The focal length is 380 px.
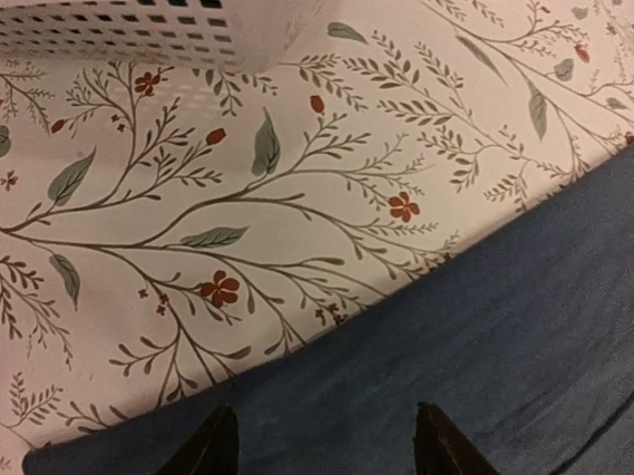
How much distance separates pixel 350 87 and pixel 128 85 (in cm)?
11.1

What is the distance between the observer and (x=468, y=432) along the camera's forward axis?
0.163 metres

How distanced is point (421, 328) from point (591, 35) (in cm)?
26.9

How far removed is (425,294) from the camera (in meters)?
0.169

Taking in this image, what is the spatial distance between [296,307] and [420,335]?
58 mm

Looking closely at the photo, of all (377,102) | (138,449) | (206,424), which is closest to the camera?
(206,424)

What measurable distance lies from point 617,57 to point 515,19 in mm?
115

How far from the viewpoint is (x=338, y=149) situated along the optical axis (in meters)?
0.173

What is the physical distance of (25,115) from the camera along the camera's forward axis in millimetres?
153

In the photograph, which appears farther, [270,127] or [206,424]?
[270,127]

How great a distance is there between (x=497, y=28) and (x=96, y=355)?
290 mm

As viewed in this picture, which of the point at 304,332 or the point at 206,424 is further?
the point at 304,332

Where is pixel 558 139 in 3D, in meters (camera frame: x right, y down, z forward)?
(0.147, -0.059, 0.194)

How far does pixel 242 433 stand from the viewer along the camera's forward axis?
150mm

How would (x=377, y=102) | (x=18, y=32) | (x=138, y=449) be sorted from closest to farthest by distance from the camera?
(x=18, y=32) → (x=138, y=449) → (x=377, y=102)

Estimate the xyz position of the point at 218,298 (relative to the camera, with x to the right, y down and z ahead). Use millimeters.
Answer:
(-42, 26, 157)

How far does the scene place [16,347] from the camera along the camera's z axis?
5.47 inches

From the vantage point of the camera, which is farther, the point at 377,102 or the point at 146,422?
the point at 377,102

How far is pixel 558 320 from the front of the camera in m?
0.178

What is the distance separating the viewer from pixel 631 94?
216 mm

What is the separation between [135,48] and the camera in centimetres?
13.6

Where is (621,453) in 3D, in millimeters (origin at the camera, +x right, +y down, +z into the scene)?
(210, 152, 175)

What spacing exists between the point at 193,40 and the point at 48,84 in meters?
0.102
